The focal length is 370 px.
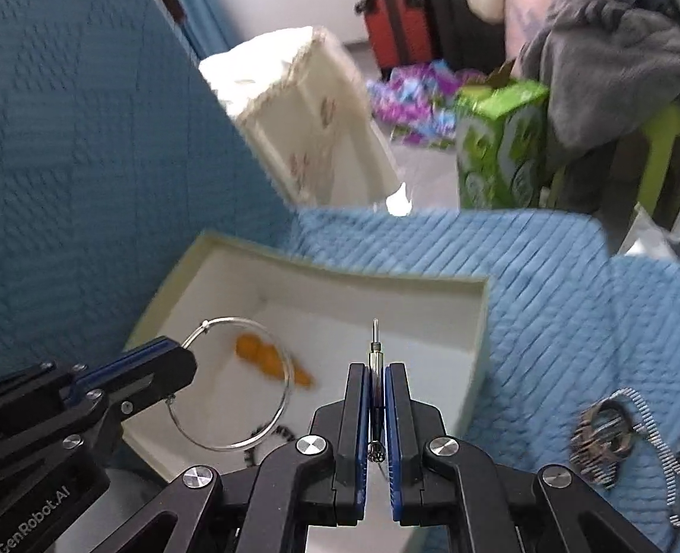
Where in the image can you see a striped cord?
[667,454]

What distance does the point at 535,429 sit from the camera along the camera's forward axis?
21.8cm

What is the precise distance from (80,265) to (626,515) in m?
0.438

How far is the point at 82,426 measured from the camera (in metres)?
0.091

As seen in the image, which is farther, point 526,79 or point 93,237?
point 526,79

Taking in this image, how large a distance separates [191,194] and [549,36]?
67.1 centimetres

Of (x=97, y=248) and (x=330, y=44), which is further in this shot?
(x=330, y=44)

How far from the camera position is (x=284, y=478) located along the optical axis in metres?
0.069

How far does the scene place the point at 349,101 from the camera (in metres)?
0.639

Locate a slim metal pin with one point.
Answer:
[374,359]

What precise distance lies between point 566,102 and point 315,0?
5.917 feet

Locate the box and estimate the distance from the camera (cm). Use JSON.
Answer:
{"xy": [406, 282], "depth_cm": 20.6}

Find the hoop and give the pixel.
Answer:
(234, 389)

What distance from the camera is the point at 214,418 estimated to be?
308 mm

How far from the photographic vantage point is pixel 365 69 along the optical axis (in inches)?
64.93

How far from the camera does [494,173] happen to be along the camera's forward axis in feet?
2.135

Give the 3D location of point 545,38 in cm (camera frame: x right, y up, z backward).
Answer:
(39.3, 47.6, -52.1)

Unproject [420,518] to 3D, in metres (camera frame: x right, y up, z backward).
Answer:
(0.017, -0.054, -0.067)

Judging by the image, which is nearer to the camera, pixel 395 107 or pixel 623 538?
pixel 623 538

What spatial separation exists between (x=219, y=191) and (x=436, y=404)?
0.912ft

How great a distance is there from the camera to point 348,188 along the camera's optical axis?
28.03 inches
